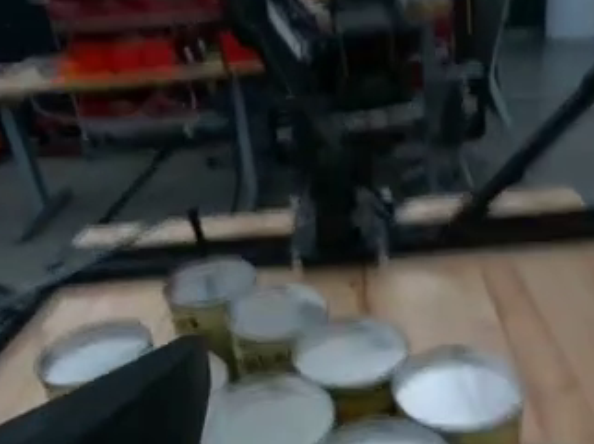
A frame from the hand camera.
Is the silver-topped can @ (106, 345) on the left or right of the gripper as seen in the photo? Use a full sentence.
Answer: The side of the gripper that the silver-topped can @ (106, 345) is on is the left.
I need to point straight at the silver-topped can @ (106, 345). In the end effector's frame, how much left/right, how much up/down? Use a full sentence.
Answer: To center the silver-topped can @ (106, 345) on the tool axis, the gripper moves 176 mm left and 111 mm down.
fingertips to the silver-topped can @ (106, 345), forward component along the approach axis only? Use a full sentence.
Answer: The along-axis distance from the fingertips to the silver-topped can @ (106, 345) works out to 226 mm.
